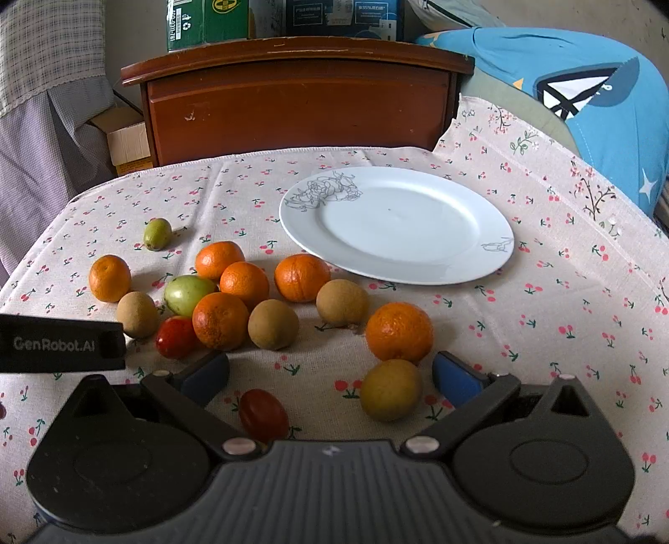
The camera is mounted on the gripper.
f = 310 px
Taking depth into account, point 376,223 and point 349,235 are 3.3 centimetres apart.
Taking depth into account, point 490,421 and point 370,60 are 43.3 centimetres apart.
Taking depth into account, point 359,316 and point 68,309 are 22.0 centimetres apart.
